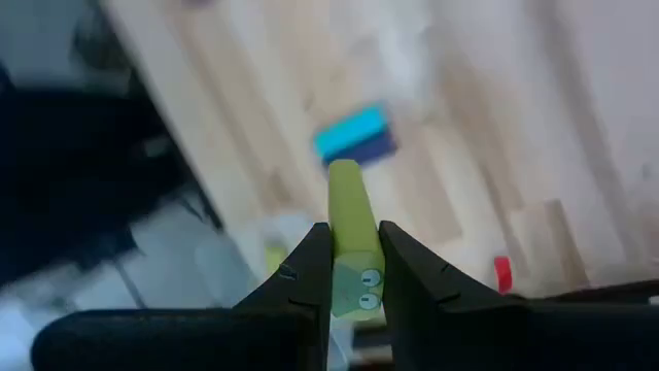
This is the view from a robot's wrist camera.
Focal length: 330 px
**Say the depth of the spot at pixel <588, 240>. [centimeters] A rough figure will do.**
30 centimeters, roughly.

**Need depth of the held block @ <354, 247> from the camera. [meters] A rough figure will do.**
Approximately 0.09 meters.

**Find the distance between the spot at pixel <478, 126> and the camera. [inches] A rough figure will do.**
It's roughly 12 inches from the lens.

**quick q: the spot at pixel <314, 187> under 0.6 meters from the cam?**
Yes.

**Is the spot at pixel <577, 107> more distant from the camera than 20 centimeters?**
Yes.

